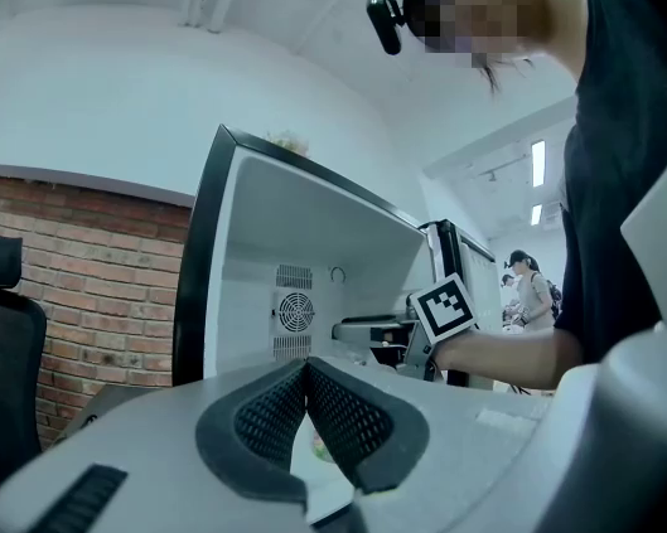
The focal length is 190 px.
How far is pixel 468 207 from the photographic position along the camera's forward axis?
10.581 ft

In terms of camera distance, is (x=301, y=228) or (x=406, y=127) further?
(x=406, y=127)

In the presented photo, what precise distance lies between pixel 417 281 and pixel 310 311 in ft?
0.780

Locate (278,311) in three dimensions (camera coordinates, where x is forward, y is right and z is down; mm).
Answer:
(366, -110, 92)

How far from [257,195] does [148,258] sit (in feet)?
2.080

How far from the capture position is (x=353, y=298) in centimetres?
49.7

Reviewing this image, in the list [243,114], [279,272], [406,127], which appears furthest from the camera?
[406,127]

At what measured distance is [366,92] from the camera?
155.1 cm

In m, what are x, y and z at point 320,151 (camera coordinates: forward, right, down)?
(1.000, -0.060, -0.664)

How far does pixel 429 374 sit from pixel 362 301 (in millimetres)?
259

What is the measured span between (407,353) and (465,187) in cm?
361.5

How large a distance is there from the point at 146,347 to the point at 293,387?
0.747 metres

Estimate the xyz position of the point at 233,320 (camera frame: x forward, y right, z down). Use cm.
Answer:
(31.1, -17.8, 10.0)

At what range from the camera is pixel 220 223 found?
0.439 feet

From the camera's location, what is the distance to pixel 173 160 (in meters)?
0.497

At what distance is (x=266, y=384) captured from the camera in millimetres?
69

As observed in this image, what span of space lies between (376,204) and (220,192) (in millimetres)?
218

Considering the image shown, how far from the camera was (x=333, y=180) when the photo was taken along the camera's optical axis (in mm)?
230

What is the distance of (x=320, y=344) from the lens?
42.2cm

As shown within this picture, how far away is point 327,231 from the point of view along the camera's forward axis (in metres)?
0.324

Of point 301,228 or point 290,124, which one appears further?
point 290,124

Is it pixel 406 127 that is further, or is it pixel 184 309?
pixel 406 127

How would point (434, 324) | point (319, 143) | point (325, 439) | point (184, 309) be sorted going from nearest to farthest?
point (325, 439)
point (184, 309)
point (434, 324)
point (319, 143)
